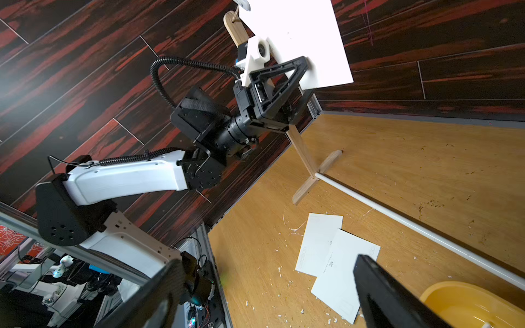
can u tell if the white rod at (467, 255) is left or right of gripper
right
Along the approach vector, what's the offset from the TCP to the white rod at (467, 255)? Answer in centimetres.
13.1
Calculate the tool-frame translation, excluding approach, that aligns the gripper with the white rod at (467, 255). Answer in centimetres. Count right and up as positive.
(30.7, -15.6)
